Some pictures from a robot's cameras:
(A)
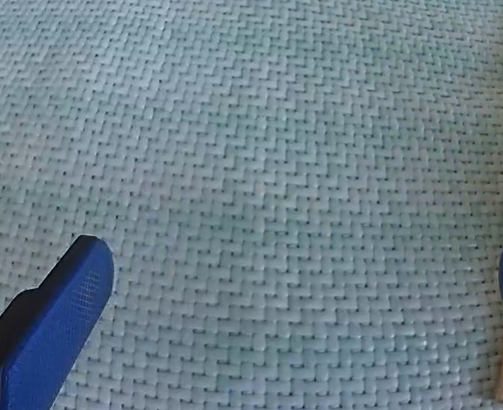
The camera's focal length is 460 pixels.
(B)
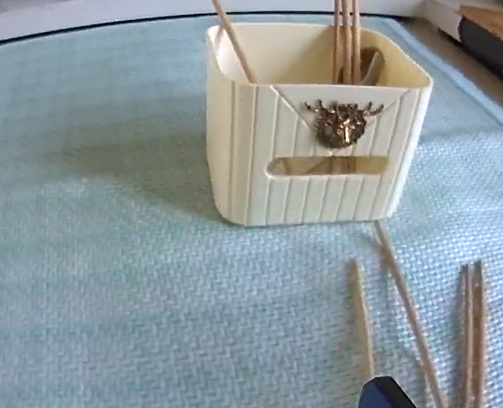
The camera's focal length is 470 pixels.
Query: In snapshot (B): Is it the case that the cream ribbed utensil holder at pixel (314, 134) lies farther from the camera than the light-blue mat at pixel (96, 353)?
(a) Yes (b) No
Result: (a) Yes
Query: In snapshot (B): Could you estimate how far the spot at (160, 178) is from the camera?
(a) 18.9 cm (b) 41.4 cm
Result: (b) 41.4 cm
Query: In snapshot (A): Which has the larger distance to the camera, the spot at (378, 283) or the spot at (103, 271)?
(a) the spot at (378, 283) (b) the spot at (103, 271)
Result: (a) the spot at (378, 283)
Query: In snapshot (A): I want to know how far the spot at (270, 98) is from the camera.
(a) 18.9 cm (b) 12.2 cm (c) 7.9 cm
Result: (a) 18.9 cm
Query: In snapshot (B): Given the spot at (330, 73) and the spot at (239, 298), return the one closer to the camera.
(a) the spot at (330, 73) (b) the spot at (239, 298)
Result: (b) the spot at (239, 298)
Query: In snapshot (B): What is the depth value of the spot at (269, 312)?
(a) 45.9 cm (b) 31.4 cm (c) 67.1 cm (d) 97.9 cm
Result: (b) 31.4 cm
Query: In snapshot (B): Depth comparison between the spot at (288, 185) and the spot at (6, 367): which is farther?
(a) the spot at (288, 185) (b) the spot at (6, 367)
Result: (a) the spot at (288, 185)
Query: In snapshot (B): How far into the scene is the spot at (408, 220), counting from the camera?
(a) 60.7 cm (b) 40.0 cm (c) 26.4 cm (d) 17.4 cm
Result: (b) 40.0 cm
